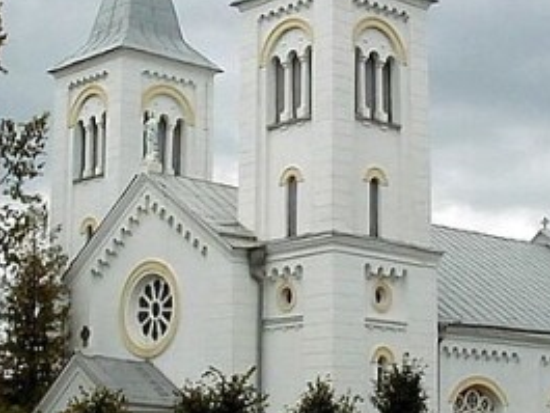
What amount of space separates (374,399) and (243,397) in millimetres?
3775

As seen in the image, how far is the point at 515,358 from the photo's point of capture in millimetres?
47145

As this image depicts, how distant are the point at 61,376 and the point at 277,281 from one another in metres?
6.60

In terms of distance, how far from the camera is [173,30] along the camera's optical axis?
56057 millimetres

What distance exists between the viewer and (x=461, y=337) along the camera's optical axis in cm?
4517

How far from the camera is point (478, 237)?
5603 cm

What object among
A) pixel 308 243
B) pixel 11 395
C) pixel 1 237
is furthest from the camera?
pixel 11 395

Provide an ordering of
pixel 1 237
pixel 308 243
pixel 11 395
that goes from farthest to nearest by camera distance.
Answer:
pixel 11 395
pixel 308 243
pixel 1 237

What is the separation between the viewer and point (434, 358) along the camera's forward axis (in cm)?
4340

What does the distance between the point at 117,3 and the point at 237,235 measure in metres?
15.7

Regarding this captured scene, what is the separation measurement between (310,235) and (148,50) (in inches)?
582

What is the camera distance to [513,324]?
156 feet

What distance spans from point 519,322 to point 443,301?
10.2 feet

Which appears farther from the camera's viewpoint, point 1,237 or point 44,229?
point 44,229

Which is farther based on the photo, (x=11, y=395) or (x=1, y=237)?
(x=11, y=395)

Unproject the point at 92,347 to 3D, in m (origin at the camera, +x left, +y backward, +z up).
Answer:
(5.66, -47.59, -4.37)

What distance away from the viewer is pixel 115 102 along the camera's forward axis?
2108 inches

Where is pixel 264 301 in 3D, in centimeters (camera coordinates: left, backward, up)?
(29, -4294, -268)

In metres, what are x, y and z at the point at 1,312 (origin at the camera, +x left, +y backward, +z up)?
(8.90, -50.01, -3.44)

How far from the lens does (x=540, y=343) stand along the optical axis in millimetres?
48171

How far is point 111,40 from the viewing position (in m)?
54.5

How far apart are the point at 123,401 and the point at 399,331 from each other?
10.8 m

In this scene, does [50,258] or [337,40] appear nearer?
[337,40]
